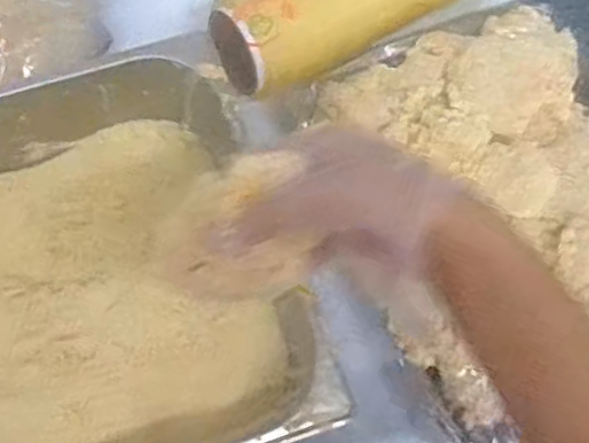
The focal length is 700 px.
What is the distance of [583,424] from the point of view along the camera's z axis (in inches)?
14.41

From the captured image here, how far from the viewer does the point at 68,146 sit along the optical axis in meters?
0.59

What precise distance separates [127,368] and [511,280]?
0.29 meters

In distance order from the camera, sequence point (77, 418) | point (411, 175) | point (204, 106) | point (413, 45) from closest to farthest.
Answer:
point (411, 175), point (77, 418), point (204, 106), point (413, 45)

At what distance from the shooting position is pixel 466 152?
61.5cm

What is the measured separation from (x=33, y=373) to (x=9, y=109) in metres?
0.21

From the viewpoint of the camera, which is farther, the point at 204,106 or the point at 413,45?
the point at 413,45

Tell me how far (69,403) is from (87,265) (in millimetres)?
119

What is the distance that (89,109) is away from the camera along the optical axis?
556 mm

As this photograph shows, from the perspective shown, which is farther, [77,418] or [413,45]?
[413,45]

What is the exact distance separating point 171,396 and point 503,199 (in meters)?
0.30

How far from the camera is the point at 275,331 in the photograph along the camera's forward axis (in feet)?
1.76

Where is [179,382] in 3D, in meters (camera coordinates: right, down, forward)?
(-0.088, 0.123, 0.526)

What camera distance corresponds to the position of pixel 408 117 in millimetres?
618

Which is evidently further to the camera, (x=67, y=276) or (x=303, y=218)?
(x=67, y=276)

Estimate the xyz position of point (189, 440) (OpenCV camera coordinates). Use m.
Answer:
(-0.077, 0.161, 0.507)

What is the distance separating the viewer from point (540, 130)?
0.65 m

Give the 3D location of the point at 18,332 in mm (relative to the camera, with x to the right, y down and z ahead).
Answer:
(-227, 91, 547)

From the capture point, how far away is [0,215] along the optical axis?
582 mm

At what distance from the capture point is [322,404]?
0.47 meters

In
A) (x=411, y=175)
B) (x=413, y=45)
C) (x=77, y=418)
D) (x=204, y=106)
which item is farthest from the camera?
(x=413, y=45)

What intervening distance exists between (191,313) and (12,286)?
6.35 inches

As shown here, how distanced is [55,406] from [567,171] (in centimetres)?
46.2
